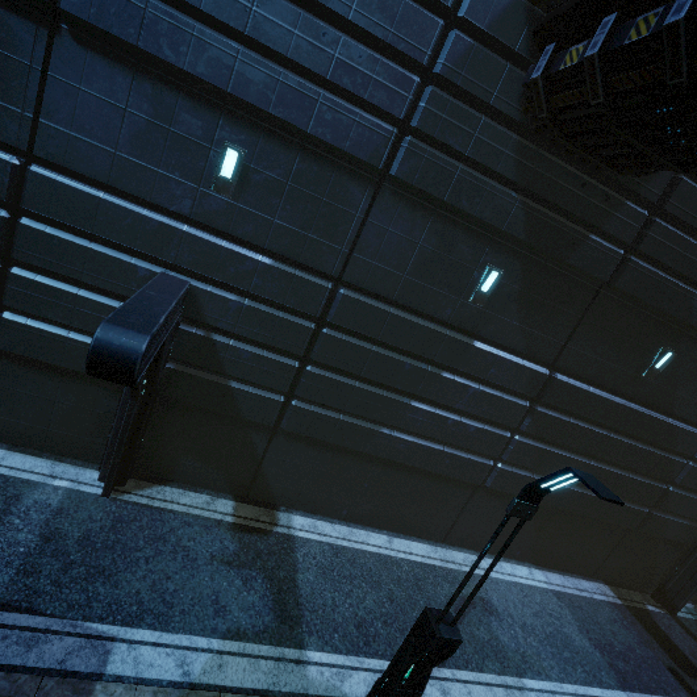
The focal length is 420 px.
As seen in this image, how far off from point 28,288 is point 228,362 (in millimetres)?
3938

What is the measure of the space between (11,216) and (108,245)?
162 centimetres

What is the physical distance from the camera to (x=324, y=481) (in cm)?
1085

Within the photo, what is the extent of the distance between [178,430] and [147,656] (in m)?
4.39

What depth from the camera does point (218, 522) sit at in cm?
949

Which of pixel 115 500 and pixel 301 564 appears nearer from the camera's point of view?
pixel 115 500

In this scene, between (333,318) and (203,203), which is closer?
(203,203)

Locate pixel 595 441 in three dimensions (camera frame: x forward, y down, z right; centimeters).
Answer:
(1184, 257, 677)

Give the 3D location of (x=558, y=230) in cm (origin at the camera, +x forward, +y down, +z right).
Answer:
(943, -255, 456)

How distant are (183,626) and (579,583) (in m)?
12.5

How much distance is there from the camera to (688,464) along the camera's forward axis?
42.6ft

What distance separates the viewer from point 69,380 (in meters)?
8.67

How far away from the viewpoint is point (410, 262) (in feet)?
30.3

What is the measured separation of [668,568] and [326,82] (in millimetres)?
18399

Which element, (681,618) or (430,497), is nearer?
(430,497)

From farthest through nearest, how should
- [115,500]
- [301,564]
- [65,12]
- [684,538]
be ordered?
[684,538] → [301,564] → [115,500] → [65,12]

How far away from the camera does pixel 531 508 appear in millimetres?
5660

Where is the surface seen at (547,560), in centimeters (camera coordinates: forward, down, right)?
(1358, 680, 634)

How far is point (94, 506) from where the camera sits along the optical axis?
8.42 m

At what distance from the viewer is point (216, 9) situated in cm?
689

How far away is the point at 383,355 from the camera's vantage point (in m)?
9.66

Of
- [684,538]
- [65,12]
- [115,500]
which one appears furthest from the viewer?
[684,538]

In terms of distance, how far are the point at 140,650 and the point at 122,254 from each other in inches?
268
